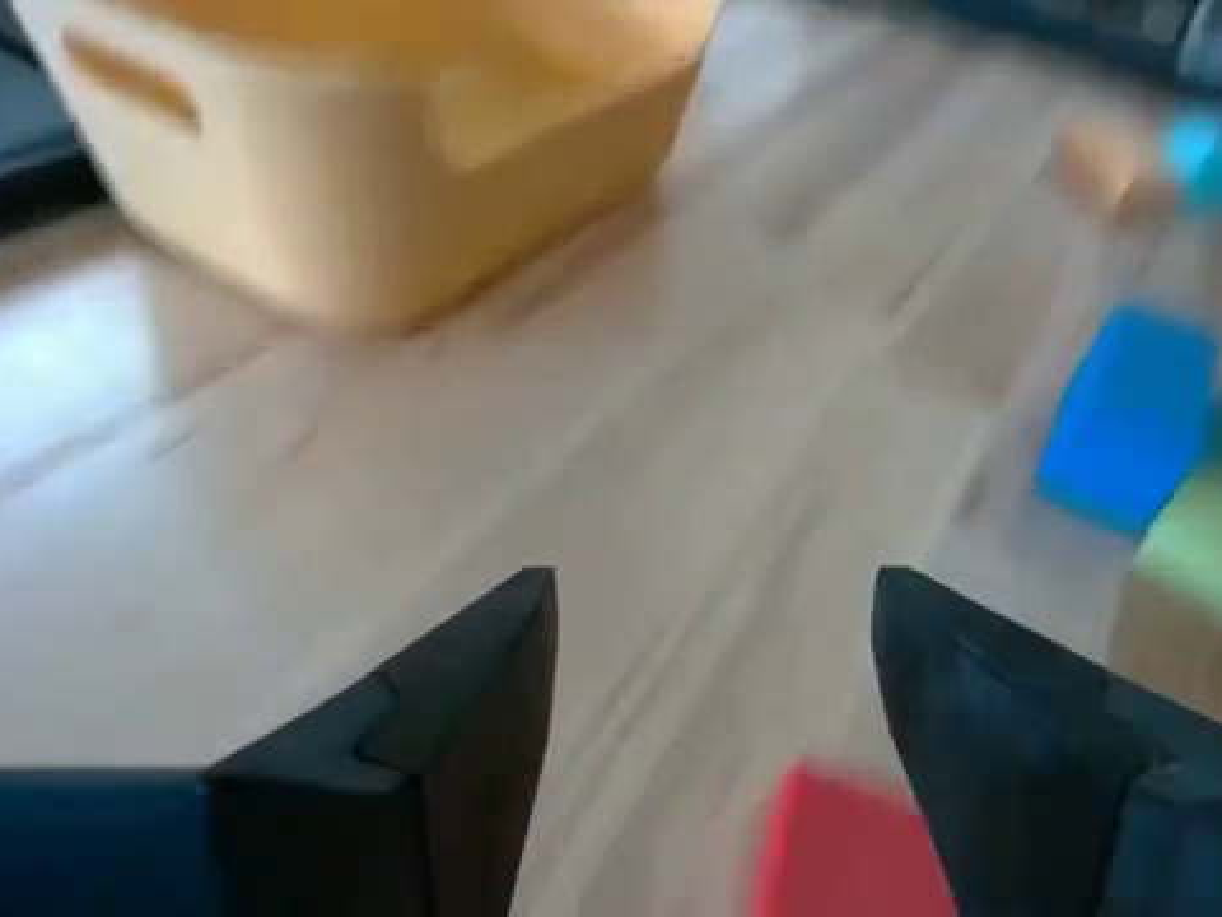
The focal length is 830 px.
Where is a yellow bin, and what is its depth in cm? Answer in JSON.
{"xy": [352, 143], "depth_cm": 18.2}
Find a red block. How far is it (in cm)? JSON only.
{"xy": [851, 857], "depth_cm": 14.2}
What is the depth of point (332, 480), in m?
0.198
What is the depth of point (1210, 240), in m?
0.364
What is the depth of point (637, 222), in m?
0.304
